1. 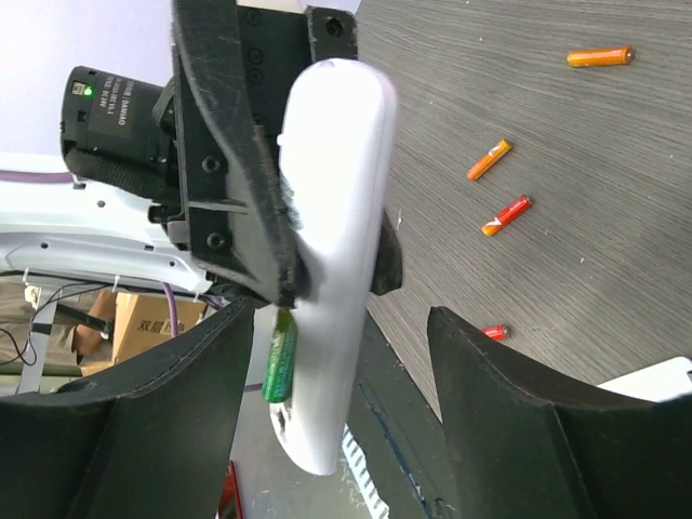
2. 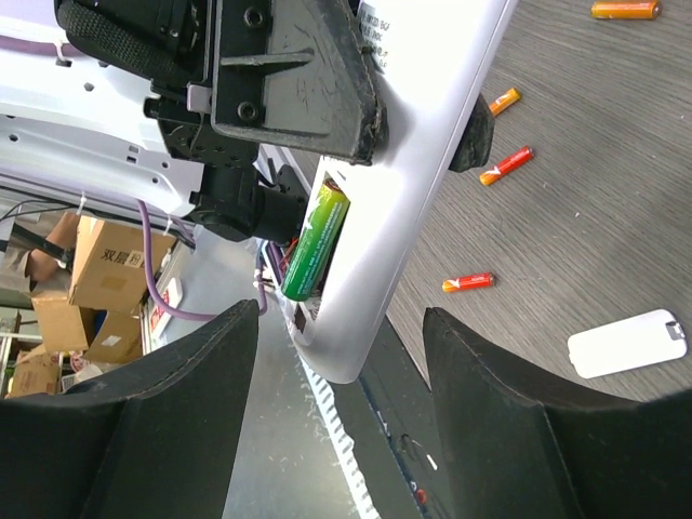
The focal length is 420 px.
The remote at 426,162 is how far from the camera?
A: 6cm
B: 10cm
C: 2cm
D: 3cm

B

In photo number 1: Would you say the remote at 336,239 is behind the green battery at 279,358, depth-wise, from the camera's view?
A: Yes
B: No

B

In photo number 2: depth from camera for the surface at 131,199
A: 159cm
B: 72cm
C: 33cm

B

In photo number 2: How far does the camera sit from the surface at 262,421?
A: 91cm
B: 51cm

B

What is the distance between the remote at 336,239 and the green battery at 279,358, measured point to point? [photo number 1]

6cm.

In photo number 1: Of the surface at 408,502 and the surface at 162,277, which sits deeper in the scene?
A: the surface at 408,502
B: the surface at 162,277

B

